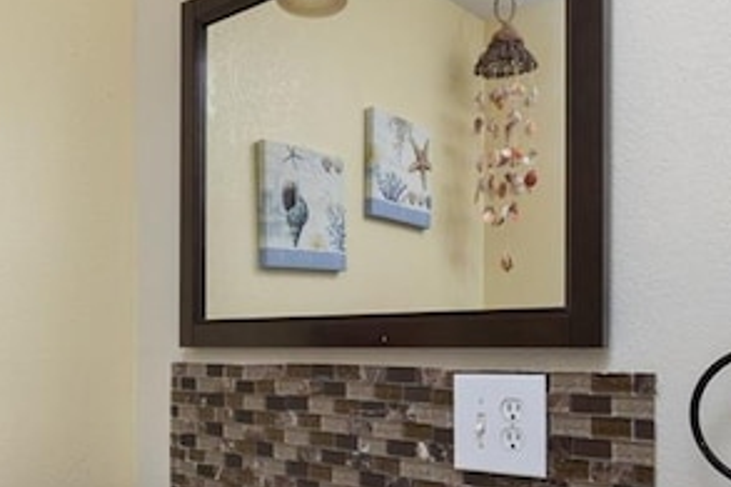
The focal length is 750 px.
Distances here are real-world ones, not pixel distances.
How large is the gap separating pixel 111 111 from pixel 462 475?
3.27 feet

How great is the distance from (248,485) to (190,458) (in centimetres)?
16

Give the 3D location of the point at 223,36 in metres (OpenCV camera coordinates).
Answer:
(-0.26, -0.37, 1.40)

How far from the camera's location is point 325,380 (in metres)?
1.15

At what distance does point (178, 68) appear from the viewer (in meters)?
1.47

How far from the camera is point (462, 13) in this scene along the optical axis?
3.58ft

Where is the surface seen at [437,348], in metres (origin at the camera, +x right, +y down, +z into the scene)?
(0.10, 0.15, 1.04)

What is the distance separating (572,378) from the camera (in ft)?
3.06

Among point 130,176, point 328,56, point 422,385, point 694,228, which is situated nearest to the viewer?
point 694,228

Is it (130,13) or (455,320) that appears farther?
(130,13)

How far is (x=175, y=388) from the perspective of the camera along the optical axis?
1.38 metres

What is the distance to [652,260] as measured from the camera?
35.8 inches

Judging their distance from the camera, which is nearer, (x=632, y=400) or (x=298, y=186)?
(x=632, y=400)

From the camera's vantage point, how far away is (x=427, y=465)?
1022 millimetres

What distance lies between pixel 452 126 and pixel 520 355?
323mm

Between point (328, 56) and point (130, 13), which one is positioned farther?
point (130, 13)

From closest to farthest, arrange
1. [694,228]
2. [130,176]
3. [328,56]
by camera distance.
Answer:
1. [694,228]
2. [328,56]
3. [130,176]

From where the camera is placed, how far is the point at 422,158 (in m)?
1.10

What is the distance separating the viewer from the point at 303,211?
49.5 inches

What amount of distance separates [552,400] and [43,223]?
0.95m

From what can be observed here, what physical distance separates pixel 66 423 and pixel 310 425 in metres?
0.51

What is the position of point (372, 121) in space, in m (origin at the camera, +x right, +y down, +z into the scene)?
(0.01, -0.18, 1.17)

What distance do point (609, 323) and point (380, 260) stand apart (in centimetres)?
35
